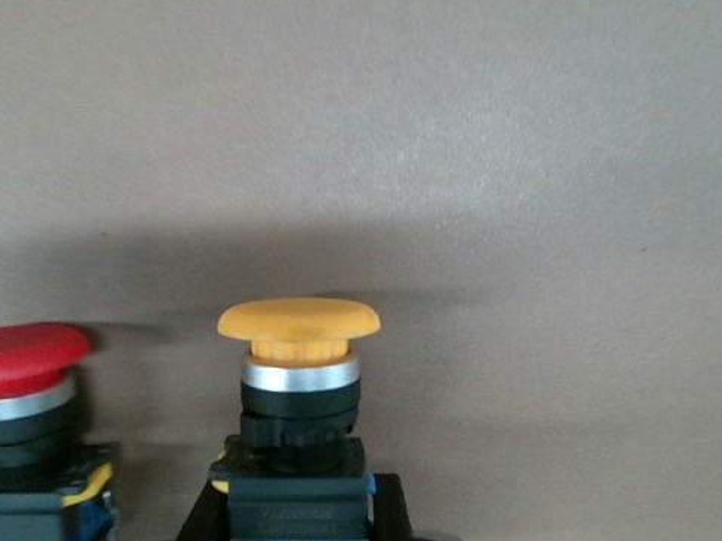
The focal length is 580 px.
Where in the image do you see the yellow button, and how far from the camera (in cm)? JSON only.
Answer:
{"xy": [299, 381], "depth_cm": 13.2}

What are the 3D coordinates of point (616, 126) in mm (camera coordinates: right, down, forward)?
(73, -41, 168)

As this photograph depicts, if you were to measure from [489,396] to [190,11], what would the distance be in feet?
0.46

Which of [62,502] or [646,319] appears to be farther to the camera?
[646,319]

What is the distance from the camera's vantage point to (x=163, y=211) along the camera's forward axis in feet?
0.54

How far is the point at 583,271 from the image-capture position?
172 mm

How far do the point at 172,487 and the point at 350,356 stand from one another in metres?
0.08

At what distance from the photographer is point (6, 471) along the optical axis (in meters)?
0.15

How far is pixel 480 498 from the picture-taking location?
17.8 cm

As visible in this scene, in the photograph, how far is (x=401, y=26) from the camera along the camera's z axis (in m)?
0.16

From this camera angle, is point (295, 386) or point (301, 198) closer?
point (295, 386)

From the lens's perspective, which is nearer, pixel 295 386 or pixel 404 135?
pixel 295 386

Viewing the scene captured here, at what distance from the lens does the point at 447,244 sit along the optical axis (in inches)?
6.68

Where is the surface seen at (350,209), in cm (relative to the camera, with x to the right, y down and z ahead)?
(-0.3, -1.7, 16.7)

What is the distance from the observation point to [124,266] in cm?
16.6

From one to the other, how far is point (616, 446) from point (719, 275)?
6.0cm

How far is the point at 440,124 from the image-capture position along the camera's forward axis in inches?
6.53

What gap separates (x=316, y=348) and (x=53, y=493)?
0.08 m
